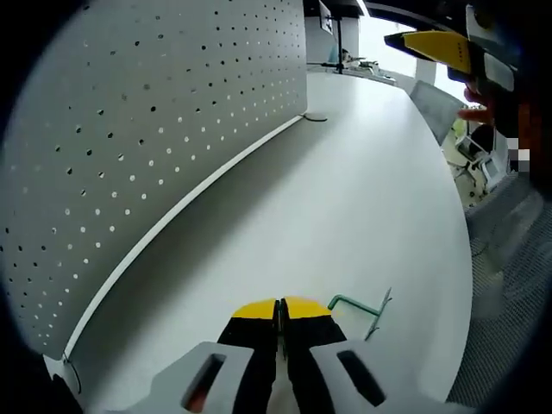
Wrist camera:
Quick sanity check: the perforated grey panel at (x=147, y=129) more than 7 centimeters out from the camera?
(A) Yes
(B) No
(A) Yes
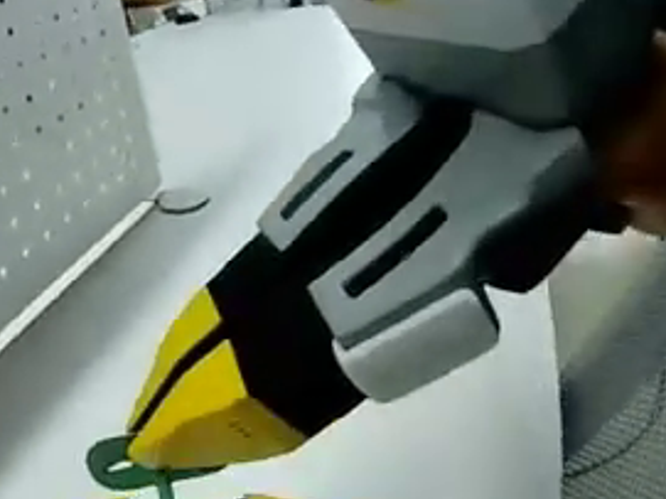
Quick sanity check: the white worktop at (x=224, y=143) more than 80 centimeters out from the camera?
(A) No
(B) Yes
(A) No
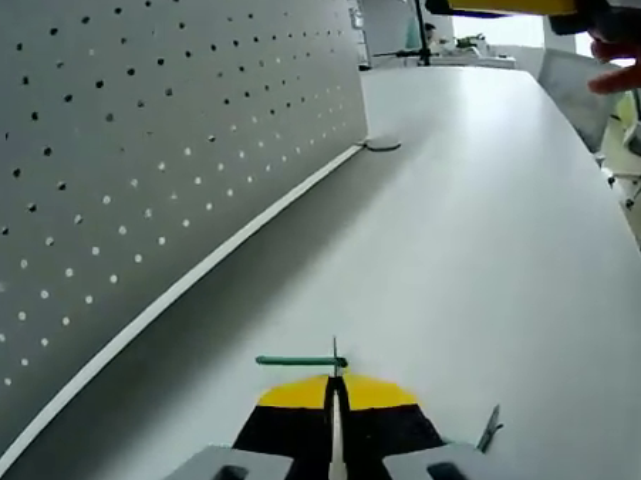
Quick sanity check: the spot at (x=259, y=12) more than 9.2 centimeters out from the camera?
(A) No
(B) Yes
(B) Yes
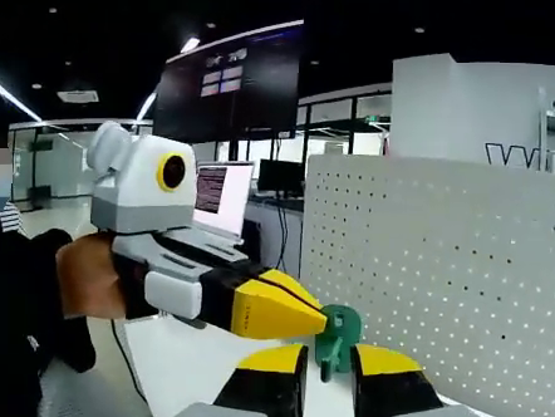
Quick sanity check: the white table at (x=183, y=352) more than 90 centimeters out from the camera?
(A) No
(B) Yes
(A) No
